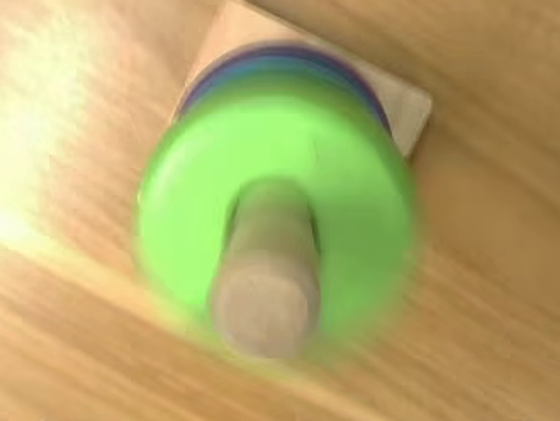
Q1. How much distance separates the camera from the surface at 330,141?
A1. It's roughly 14.2 cm from the lens.

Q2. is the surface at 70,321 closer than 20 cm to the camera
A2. nope

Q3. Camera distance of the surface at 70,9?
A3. 25.1 cm or so.

